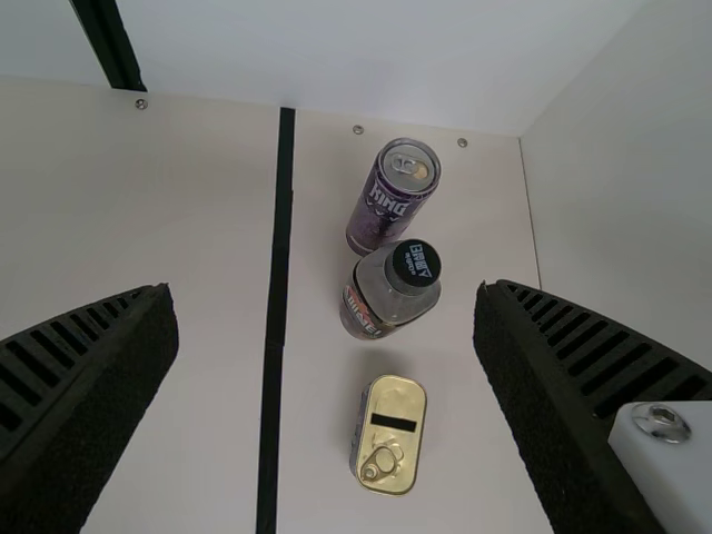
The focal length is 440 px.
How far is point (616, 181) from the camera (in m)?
0.43
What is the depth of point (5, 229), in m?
0.43
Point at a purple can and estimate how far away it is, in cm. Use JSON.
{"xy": [392, 198], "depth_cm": 37.0}
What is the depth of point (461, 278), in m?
0.51
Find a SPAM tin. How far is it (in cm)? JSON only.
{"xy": [389, 434], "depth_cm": 39.5}
